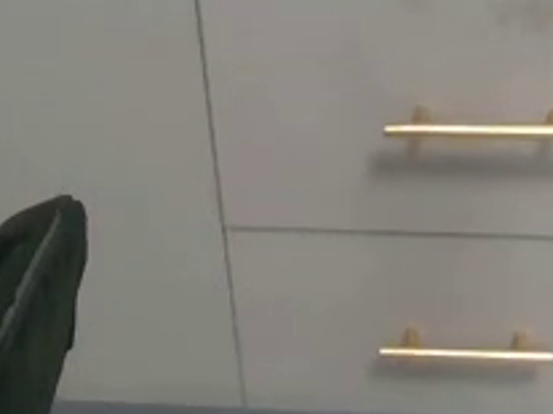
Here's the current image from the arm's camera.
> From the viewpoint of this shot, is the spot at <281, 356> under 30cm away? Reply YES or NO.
NO
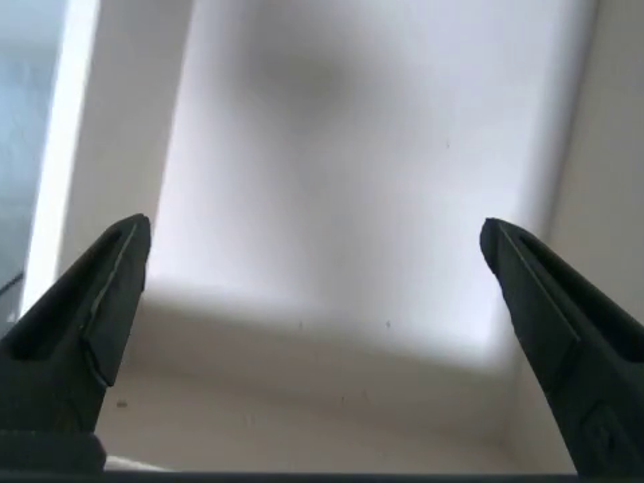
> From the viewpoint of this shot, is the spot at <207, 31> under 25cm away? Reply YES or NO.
NO
